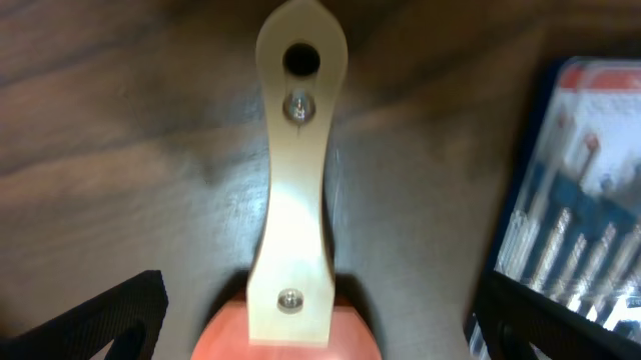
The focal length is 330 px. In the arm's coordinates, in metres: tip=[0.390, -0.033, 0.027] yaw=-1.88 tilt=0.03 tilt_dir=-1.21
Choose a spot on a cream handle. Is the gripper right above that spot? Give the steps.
Cream handle: pixel (290, 283)
Spot straight below the gripper: (315, 248)
Gap right in the image ≈ -0.009 m
Gap up in the image ≈ -0.015 m
Image right, in the arm's axes = (cos(yaw), sin(yaw)) = (cos(-1.88), sin(-1.88)) = (-0.304, -0.953)
Image up, in the arm's axes = (-sin(yaw), cos(yaw)) = (0.953, -0.304)
Move = gap right · image right + gap up · image up = -0.009 · (-0.304, -0.953) + (-0.015) · (0.953, -0.304) = (-0.012, 0.013) m
Target = tip + move = (0.390, -0.033) + (-0.012, 0.013) = (0.378, -0.020) m
Distance to move = √((-0.012)² + 0.013²) = 0.018 m
Lined up (within 0.02 m)? 0.018 < 0.02, so yes
